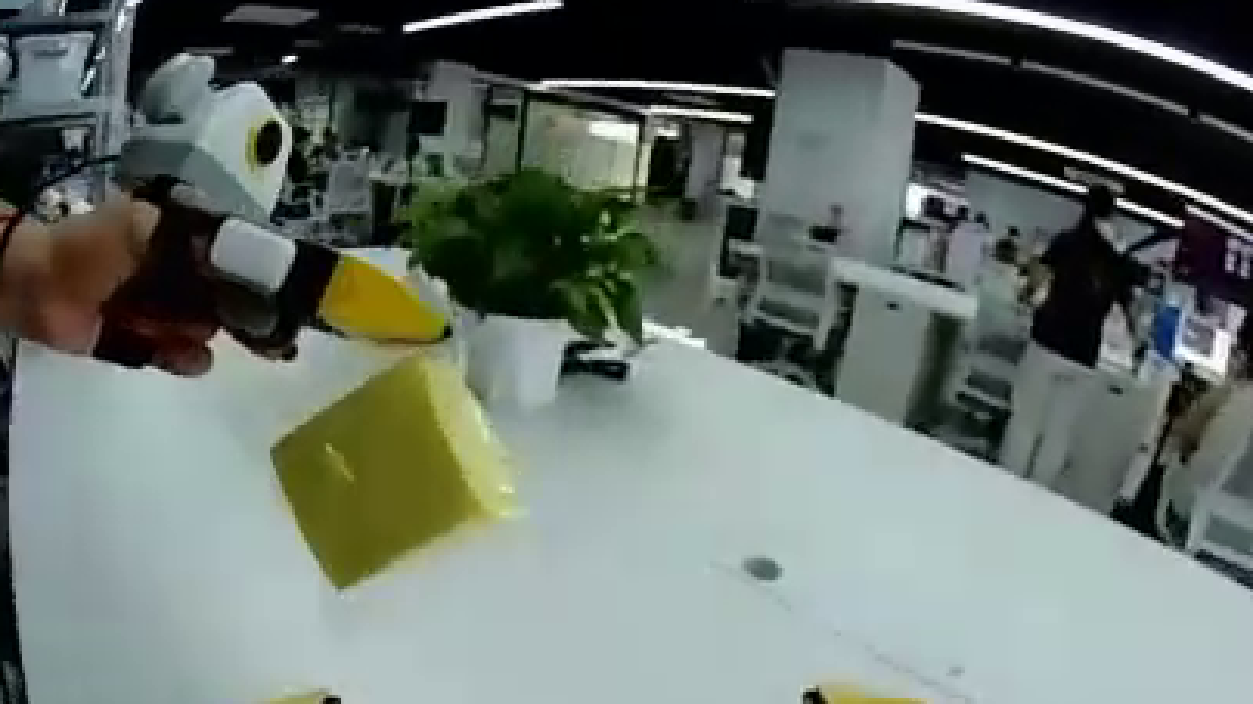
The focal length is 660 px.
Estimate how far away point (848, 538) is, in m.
0.68
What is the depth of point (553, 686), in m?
0.43
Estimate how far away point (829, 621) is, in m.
0.53
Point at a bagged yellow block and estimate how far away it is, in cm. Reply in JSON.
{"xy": [398, 463], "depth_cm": 24.8}
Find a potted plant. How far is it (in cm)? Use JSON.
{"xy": [544, 255], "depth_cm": 79.9}
